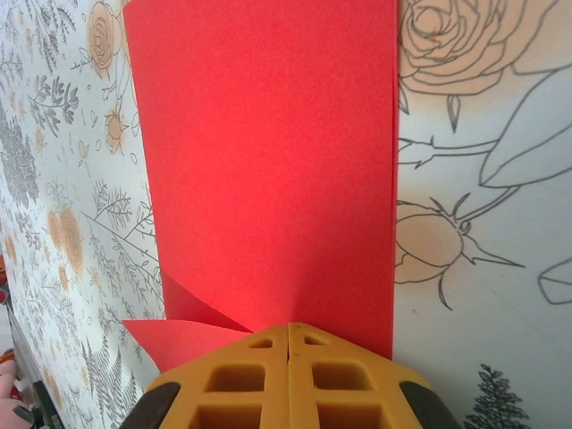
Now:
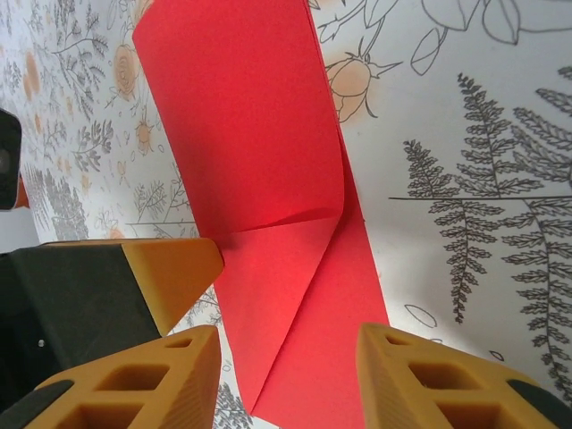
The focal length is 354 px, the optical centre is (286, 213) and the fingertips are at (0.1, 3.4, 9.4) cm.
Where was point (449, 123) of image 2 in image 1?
[564, 387]
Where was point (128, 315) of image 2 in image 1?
out of view
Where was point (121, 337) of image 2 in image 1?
out of view
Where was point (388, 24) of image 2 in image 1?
[521, 201]
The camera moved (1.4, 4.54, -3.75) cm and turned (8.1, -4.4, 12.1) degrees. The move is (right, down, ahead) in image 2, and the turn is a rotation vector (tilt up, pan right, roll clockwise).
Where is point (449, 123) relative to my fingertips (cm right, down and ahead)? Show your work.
In image 1: (564, 387)
Lens distortion: small
Without the rotation = (564, 387) rotated by (-8.1, 4.4, -12.1) degrees = (677, 392)
Shift in y = 392 - 123 = 269 px
Pixels from centre = 392 - 213 = 179 px
Depth = (focal length * move down - pixels from centre * move ahead) / shift = (354 * 4.54 - 179 * (-3.75)) / 269 = (1607.16 - (-671.25)) / 269 = 2278.41 / 269 = 8.5 cm
Right of the camera = (x - centre x) * depth / focal length = (449 - 286) * 8.5 / 354 = 3.9 cm
Down from the camera = (y - centre y) * depth / focal length = (123 - 213) * 8.5 / 354 = -2.2 cm
From the fingertips = (right, down, depth) - fingertips = (3.9, -2.2, 8.5) - (0.1, 3.4, 9.4) = (3.8, -5.6, -0.9) cm
Is that point where the fingertips would close? no
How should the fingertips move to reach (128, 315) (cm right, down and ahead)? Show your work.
In image 1: out of view, so can't triangulate
Depth ≈ 11.7 cm
Right of the camera = (x - centre x) * depth / focal length = (128 - 286) * 11.7 / 354 = -5.2 cm
Down from the camera = (y - centre y) * depth / focal length = (315 - 213) * 11.7 / 354 = 3.4 cm
From the fingertips = (right, down, depth) - fingertips = (-5.2, 3.4, 11.7) - (0.1, 3.4, 9.4) = (-5.3, 0.0, 2.3) cm
Is that point where the fingertips would close? no
